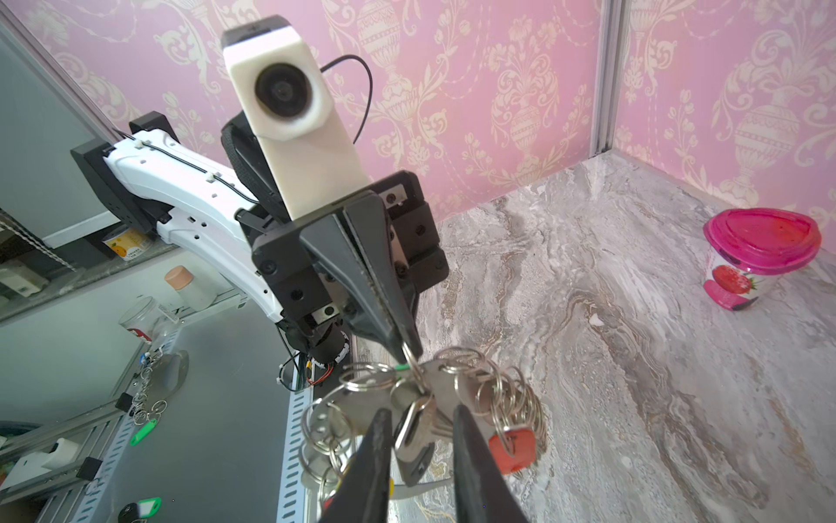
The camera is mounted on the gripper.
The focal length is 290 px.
Compared with the fingertips, the keys at (414, 433) sits off to the side by 0.001 metres to the left.
Aligning the fingers with the keys at (414, 433), as seen in the wrist camera, takes a vertical move of 0.012 metres down.
The keys at (414, 433) is at a depth of 0.104 metres.
